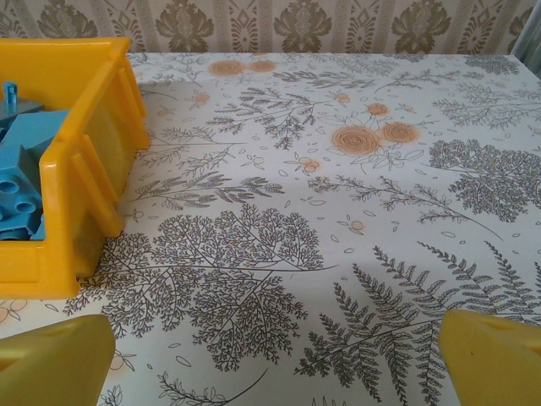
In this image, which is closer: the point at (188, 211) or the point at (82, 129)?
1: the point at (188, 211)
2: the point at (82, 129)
2
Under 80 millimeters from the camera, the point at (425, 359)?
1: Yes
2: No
2
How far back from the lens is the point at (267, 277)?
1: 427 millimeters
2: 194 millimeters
2
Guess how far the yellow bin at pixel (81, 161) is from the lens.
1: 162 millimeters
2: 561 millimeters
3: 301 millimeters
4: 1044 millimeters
1
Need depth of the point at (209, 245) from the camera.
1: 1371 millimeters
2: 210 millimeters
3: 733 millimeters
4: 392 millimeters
2
